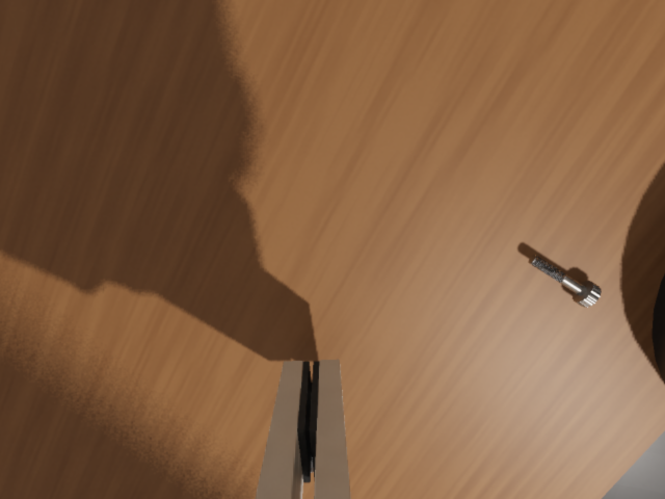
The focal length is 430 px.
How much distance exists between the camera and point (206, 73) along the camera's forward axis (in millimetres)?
118

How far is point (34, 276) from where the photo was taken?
5.37 inches

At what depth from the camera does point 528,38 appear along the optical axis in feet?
0.365

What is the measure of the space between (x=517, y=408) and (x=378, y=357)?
47 mm

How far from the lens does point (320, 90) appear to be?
117 mm

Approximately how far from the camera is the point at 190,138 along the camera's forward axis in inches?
4.82

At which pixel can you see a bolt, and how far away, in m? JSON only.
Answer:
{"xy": [579, 290], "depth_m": 0.122}

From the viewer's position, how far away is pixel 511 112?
0.116 meters

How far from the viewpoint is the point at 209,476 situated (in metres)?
0.153

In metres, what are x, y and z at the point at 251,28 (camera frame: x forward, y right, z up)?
(0.114, -0.022, 0.059)

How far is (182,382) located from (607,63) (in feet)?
0.505

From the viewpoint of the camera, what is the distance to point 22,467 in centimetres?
15.7

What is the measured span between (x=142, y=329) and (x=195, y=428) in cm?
4.0

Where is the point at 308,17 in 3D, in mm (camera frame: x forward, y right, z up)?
(113, -7, 61)

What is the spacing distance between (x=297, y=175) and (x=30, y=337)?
0.349 ft
